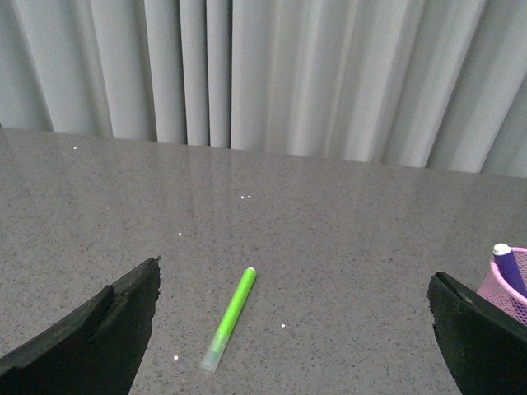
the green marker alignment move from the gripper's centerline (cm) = left: 4.8 / down: 21.1
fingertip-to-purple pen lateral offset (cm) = right: 22.3
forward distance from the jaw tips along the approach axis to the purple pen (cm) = 16.7
